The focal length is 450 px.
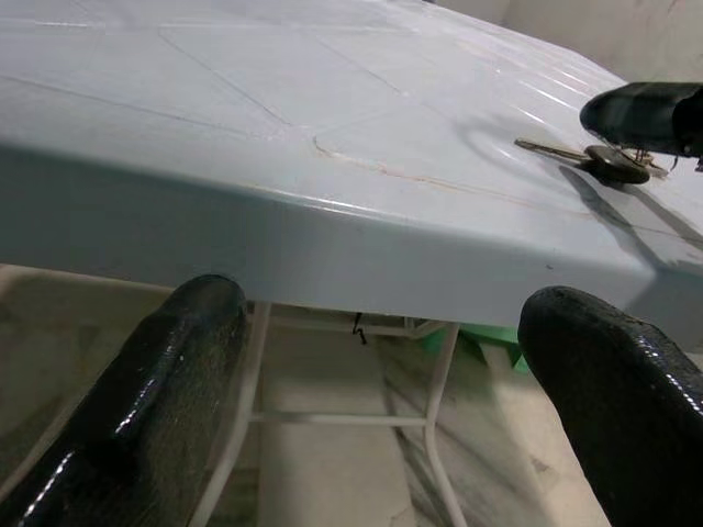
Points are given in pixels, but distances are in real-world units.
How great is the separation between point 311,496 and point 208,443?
0.799 meters

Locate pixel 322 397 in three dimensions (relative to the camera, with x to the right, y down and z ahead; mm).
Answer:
(-69, 278, 911)

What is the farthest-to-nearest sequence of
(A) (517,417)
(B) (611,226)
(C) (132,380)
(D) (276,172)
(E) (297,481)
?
(A) (517,417) > (E) (297,481) > (B) (611,226) > (D) (276,172) > (C) (132,380)

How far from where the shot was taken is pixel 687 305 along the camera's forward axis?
0.172 meters

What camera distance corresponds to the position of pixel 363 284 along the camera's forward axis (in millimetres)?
141

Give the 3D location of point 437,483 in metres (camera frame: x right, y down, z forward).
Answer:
(0.148, 0.399, 0.795)

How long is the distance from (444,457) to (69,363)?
751mm

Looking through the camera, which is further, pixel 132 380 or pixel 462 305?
pixel 462 305

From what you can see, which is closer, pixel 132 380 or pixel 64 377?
pixel 132 380

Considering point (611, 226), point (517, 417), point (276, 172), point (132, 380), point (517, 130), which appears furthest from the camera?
point (517, 417)

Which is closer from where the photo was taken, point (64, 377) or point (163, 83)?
point (163, 83)

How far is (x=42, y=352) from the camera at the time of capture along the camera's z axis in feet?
2.699

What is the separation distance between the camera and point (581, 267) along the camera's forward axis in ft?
0.502

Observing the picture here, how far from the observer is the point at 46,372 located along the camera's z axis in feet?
2.637

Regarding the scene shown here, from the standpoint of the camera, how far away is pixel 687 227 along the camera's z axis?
0.206 metres

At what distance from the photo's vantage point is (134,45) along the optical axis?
177mm

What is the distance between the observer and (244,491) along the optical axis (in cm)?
75.8

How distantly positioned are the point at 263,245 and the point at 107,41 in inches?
4.63

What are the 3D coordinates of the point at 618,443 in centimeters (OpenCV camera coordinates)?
(4.1, 2.8, 6.9)

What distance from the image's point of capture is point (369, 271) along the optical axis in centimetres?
13.8

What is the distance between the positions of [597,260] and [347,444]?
0.796m

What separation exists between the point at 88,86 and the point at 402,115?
0.126 m

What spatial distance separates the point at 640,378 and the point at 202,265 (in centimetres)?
10.9
